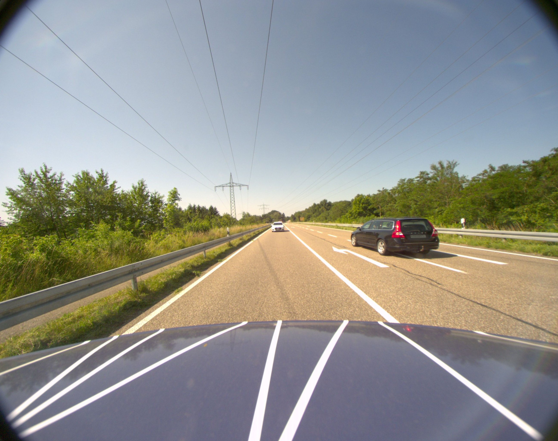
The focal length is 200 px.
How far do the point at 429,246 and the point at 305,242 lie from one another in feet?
31.0

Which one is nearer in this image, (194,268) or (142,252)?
(194,268)

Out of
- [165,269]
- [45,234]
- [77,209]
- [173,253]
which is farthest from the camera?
[77,209]

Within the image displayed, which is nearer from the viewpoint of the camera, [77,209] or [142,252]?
[142,252]

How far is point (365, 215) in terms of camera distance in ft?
126

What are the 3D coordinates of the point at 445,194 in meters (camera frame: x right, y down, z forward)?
(20.47, -3.54, 24.28)

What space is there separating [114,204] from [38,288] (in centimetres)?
1689

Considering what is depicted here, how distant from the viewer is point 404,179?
1179 inches

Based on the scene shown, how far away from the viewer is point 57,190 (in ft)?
54.5

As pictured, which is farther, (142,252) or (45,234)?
(45,234)

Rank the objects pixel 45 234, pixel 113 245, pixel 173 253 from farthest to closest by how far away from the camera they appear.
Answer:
1. pixel 45 234
2. pixel 173 253
3. pixel 113 245

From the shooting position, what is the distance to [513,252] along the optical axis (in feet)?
25.3

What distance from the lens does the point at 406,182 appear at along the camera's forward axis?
101ft

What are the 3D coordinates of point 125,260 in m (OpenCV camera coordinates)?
(-6.41, 1.55, 8.13)

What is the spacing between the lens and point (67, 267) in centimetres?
611

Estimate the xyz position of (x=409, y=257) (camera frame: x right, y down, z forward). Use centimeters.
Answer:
(408, 109, 617)

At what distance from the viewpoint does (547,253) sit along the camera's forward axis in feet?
22.0

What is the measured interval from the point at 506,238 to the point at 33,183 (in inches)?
1228

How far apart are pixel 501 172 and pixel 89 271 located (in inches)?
1184

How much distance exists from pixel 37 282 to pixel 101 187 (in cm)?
1829

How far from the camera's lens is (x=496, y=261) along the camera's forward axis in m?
6.72

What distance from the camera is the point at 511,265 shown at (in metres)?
6.19

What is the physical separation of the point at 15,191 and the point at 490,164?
42.9 metres
